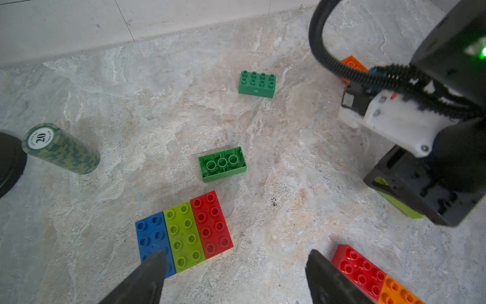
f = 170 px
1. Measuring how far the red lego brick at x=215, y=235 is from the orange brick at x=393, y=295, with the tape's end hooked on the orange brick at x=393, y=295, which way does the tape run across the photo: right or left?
left
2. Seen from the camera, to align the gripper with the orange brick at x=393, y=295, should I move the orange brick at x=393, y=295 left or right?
left
